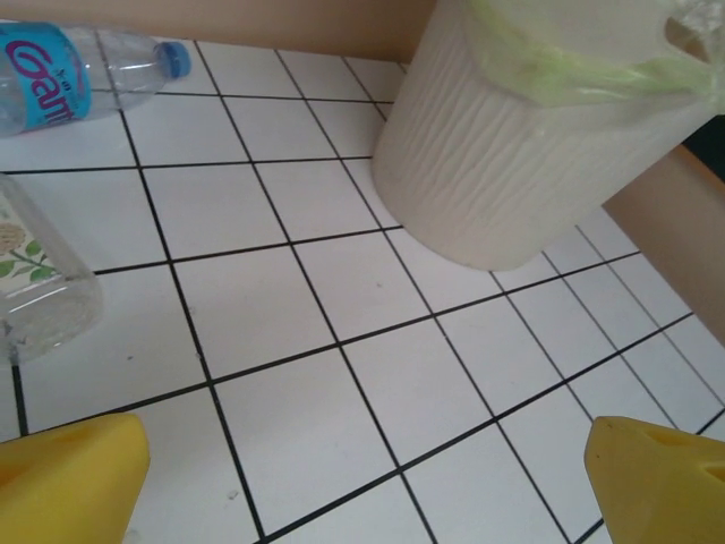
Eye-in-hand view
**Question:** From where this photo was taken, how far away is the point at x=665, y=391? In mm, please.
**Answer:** Approximately 461 millimetres.

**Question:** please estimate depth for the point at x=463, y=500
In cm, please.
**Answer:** The camera is 31.1 centimetres from the point at x=463, y=500.

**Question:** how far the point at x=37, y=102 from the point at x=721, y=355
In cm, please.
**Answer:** 73.8 centimetres or so.

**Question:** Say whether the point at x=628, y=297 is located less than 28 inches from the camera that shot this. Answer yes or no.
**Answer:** yes

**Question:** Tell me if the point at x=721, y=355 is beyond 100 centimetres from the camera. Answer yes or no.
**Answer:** no

